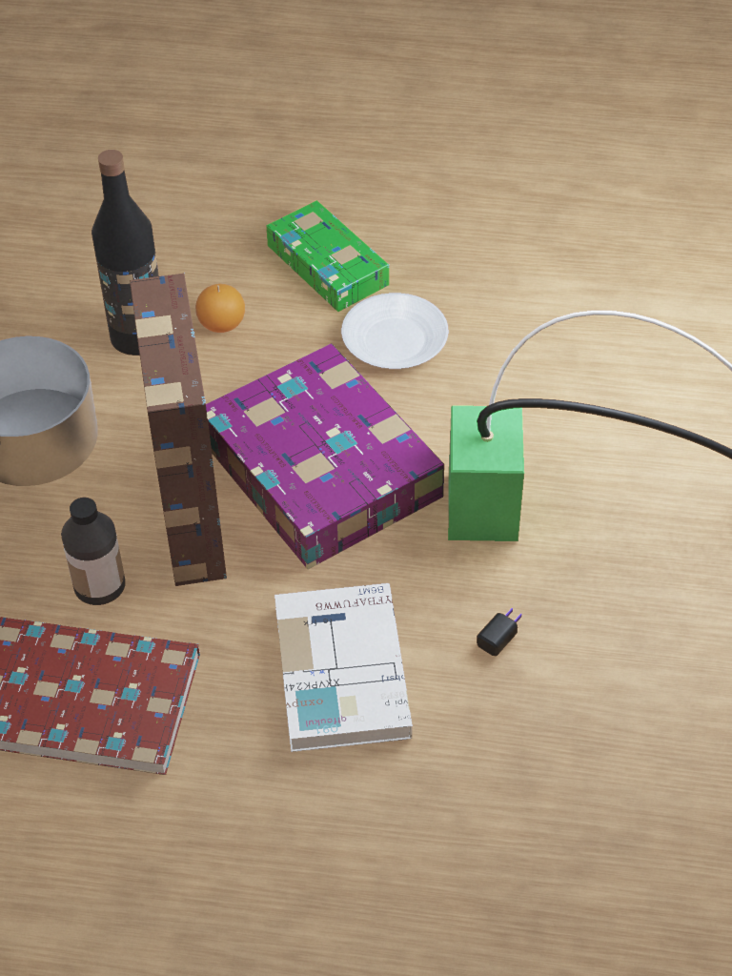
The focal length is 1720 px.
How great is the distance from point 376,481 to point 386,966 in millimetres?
586

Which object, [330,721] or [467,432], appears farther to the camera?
[467,432]

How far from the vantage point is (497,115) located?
259.2 centimetres

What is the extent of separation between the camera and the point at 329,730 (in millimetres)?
1868

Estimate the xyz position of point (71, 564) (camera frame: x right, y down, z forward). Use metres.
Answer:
(-0.338, 0.088, 1.968)

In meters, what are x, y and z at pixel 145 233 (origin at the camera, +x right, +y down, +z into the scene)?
(-0.275, -0.316, 2.142)

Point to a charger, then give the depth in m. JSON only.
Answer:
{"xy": [498, 633], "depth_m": 1.951}

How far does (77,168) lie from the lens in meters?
2.524

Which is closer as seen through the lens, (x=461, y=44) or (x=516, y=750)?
(x=516, y=750)

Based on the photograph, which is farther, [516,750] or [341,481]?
[341,481]

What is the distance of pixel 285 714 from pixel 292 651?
72mm

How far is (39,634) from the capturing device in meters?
1.960

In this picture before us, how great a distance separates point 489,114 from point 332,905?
1.311m

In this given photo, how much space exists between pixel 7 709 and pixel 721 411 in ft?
3.167

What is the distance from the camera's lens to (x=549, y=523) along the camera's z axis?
82.07 inches

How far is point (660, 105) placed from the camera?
2604 mm

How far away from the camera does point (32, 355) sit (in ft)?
7.180

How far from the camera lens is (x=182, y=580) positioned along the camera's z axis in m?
2.023
